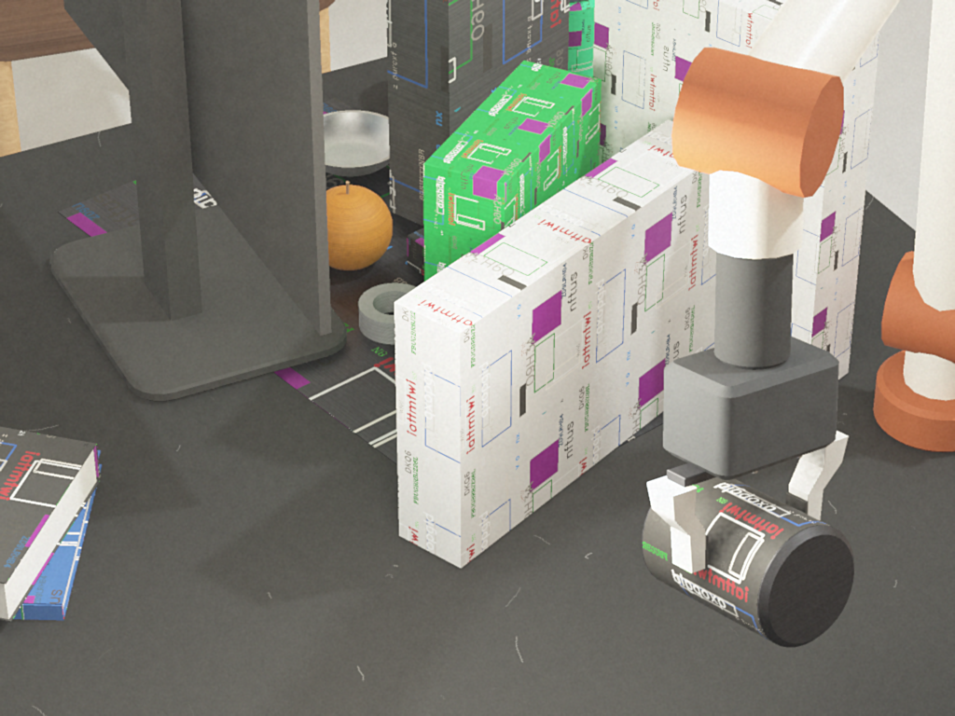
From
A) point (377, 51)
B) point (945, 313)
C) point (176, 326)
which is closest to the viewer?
point (945, 313)

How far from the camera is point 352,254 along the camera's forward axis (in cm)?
212.8

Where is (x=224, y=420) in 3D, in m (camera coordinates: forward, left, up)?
(2.004, 0.181, -0.045)

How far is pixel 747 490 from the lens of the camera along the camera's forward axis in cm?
162.6

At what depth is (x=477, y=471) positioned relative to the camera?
6.027 feet

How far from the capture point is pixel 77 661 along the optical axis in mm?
1795

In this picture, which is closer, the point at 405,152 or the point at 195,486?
the point at 195,486

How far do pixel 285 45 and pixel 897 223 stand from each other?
0.640m

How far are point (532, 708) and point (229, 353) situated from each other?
427 mm

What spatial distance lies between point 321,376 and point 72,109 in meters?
2.016

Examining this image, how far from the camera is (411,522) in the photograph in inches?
74.02

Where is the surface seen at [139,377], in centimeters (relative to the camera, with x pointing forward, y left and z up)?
(202.9, 24.5, -1.4)

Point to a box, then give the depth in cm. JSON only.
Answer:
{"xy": [548, 346], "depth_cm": 185.0}

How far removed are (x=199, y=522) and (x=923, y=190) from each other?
53.8 cm

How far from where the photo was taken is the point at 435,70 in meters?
2.118

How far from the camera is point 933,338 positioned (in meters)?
1.930

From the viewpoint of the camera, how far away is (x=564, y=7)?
2.203m

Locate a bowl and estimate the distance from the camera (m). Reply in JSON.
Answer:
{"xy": [355, 143], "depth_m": 2.307}

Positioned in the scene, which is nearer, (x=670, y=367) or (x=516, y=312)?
(x=670, y=367)
